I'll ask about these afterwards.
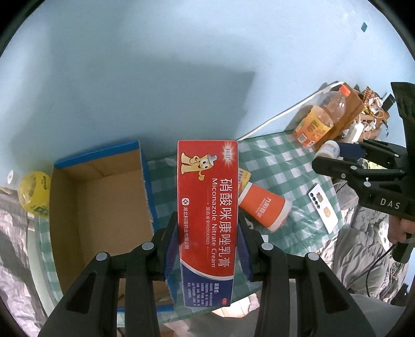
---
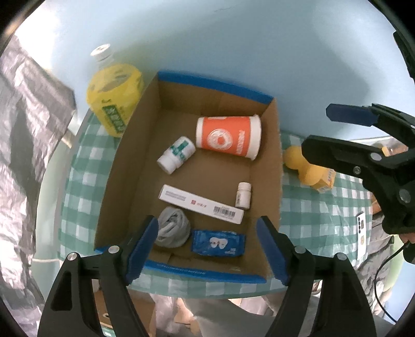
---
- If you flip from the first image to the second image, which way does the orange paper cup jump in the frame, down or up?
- Up
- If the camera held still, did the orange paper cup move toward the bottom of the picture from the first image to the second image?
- No
